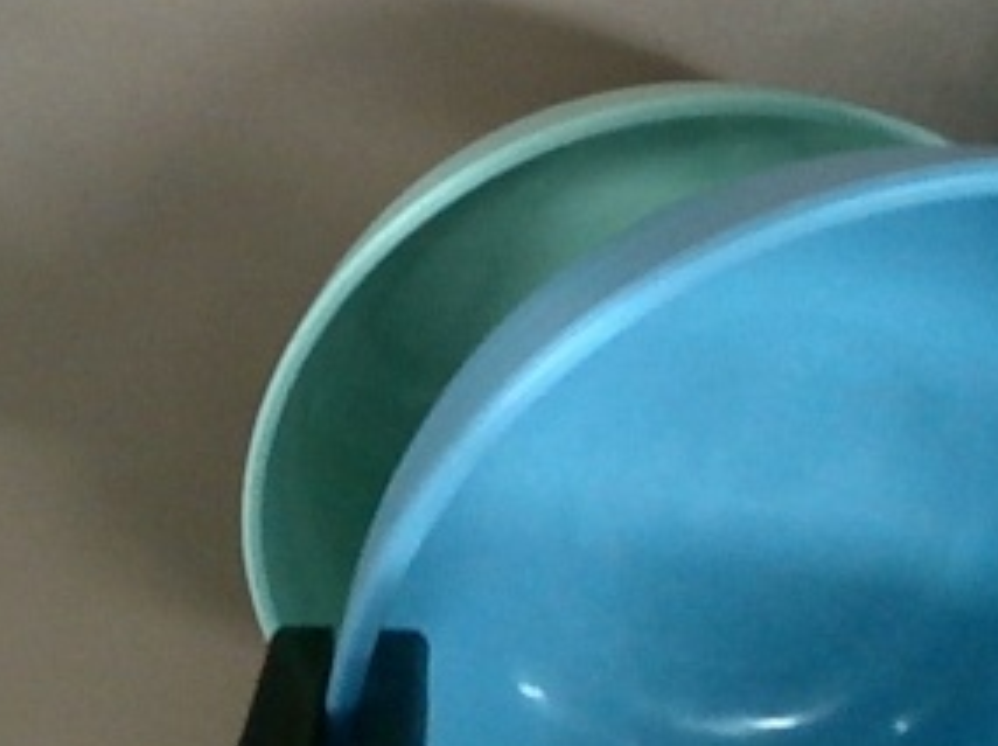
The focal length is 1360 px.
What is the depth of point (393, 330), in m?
0.222
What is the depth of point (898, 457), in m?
0.186
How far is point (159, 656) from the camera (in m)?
0.274
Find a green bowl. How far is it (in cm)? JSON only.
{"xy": [425, 341], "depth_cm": 22.5}
